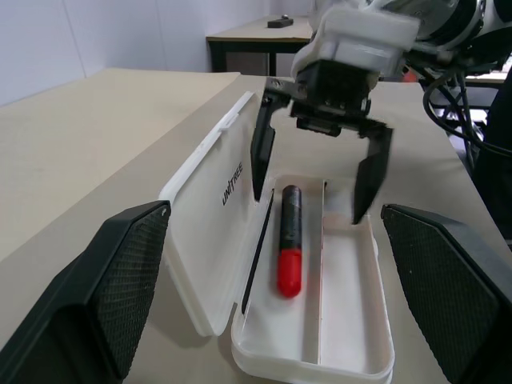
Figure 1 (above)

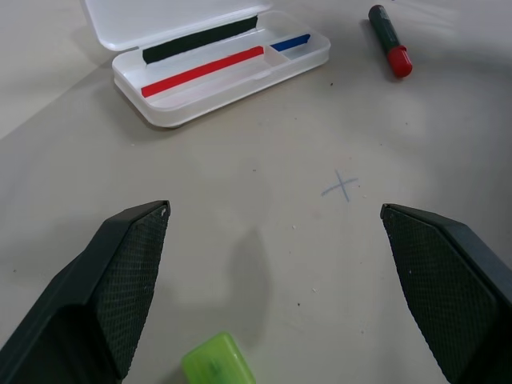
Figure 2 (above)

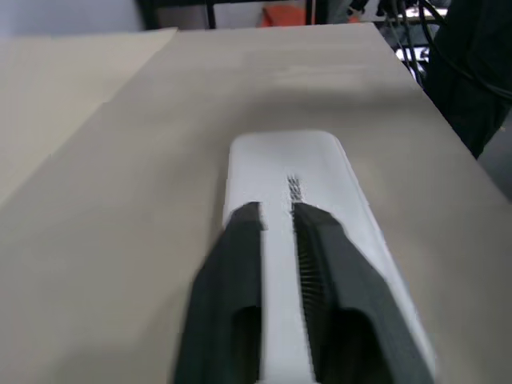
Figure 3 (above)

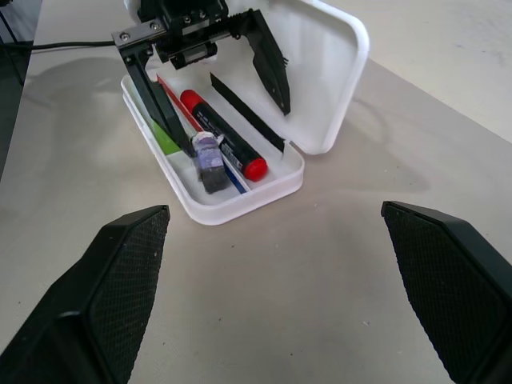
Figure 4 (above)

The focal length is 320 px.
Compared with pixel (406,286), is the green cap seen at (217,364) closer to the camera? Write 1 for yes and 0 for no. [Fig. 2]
0
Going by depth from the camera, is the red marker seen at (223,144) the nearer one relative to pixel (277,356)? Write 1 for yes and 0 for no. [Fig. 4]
0
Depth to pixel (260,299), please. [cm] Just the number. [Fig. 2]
16.1
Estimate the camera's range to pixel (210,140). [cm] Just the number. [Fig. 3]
28.1
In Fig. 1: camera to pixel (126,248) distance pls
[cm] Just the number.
7.0
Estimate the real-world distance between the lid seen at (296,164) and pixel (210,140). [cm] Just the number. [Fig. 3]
11.5
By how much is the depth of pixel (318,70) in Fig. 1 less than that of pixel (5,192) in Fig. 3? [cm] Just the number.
5.8
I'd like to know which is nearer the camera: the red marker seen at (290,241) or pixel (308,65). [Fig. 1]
pixel (308,65)
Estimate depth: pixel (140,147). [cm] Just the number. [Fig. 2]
22.2
